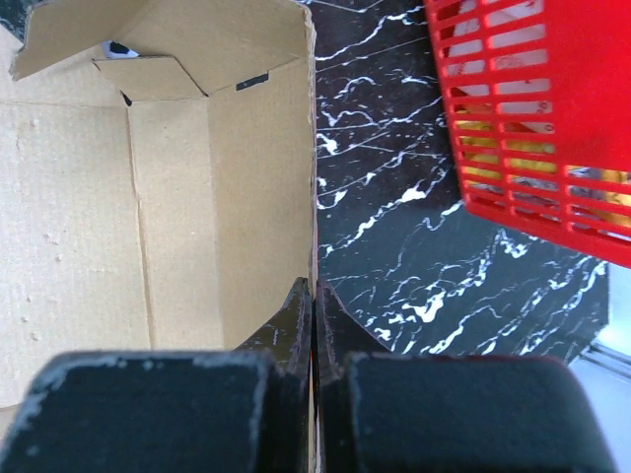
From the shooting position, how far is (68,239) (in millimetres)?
219

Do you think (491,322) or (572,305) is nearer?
(491,322)

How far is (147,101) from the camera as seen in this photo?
0.739 feet

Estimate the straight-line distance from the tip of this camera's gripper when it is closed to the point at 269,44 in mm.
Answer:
102

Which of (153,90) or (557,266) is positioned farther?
(557,266)

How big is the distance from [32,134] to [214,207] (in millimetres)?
103

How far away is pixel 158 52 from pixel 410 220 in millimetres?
251

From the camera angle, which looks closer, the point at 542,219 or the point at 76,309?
the point at 76,309

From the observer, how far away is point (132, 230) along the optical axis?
23.3 cm

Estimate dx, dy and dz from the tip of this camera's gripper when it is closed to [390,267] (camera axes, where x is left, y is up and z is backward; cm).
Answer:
(-6.9, -0.6, -21.4)

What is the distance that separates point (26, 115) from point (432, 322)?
1.237 feet

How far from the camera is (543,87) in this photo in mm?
256

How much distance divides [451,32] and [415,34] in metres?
0.03

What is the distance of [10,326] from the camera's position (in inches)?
8.37

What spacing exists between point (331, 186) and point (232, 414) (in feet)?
0.95

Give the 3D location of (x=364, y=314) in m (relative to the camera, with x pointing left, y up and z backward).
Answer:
(-0.042, -0.069, -0.359)

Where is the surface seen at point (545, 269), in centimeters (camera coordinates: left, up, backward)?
(-29.6, -3.8, -50.0)

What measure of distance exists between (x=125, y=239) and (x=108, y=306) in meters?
0.04

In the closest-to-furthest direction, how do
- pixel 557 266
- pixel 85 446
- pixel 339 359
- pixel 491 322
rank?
1. pixel 85 446
2. pixel 339 359
3. pixel 491 322
4. pixel 557 266

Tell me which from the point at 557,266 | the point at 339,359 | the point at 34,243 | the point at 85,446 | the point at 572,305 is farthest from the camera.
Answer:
the point at 572,305

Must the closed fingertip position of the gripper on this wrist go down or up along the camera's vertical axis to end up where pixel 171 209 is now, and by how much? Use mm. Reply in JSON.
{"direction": "up", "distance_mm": 39}

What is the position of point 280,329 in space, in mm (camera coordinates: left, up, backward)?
(9, -22, -94)

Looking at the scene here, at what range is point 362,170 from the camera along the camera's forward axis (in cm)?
32.5

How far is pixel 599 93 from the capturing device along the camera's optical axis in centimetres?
22.4

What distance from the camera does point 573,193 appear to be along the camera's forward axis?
0.900 feet

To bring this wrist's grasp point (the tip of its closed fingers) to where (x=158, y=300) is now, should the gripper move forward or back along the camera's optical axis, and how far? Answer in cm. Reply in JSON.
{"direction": "forward", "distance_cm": 9.7}

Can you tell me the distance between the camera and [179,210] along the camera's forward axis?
243 mm
